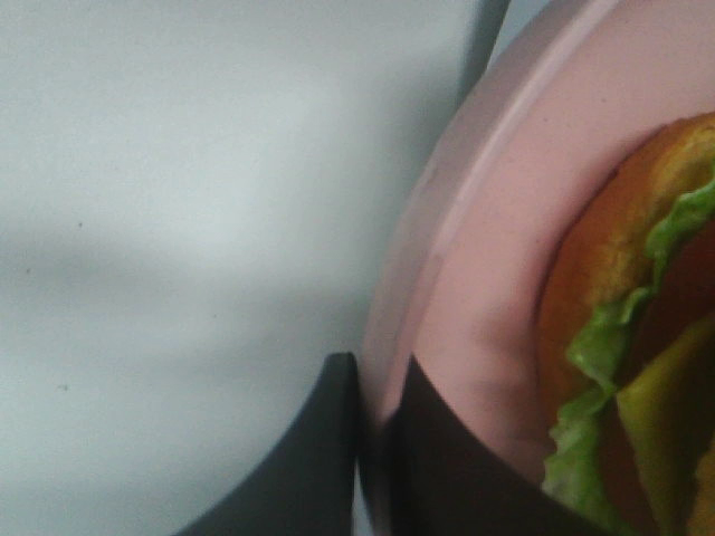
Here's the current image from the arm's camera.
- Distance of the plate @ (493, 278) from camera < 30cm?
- Yes.
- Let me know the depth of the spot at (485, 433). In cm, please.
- ~13.9cm.
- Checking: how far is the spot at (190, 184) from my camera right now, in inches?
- ~6.2in.
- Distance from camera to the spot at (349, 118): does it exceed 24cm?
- No.
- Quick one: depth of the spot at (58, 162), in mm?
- ~141mm.
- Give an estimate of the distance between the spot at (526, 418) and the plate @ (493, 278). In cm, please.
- ~4.0cm.
